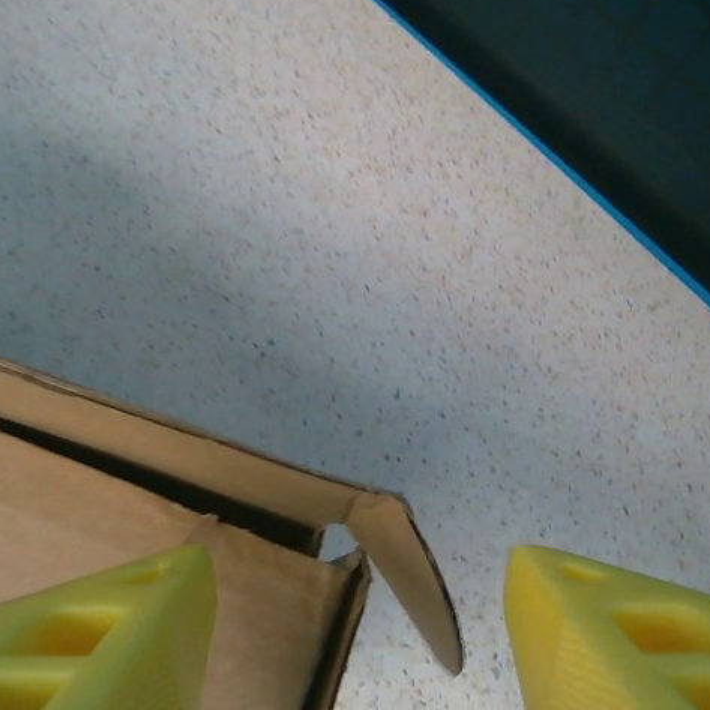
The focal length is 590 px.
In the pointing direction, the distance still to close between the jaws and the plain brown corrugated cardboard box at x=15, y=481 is 3.8 centimeters.
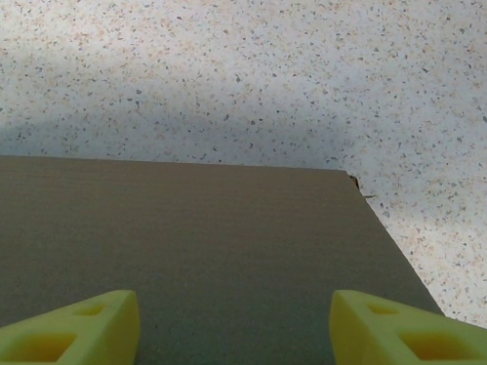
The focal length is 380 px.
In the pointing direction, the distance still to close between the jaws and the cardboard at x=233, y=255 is 4.2 centimeters.
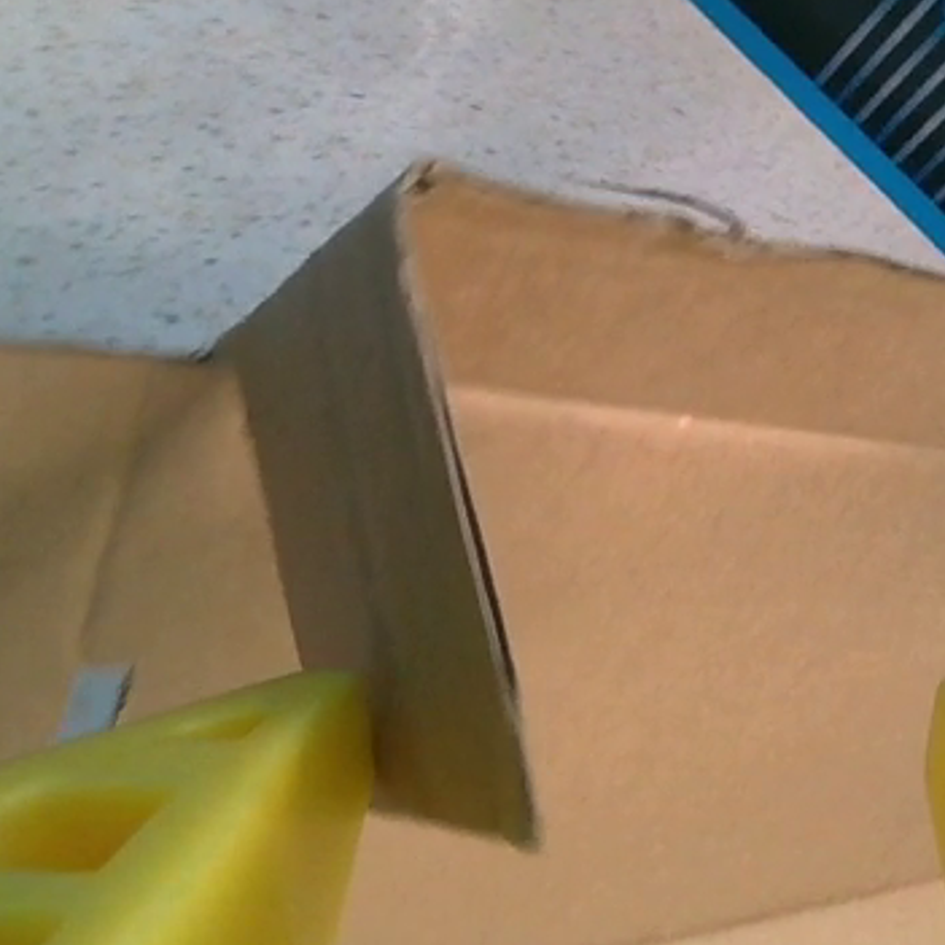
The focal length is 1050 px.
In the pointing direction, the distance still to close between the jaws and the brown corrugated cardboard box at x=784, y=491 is 6.2 centimeters.
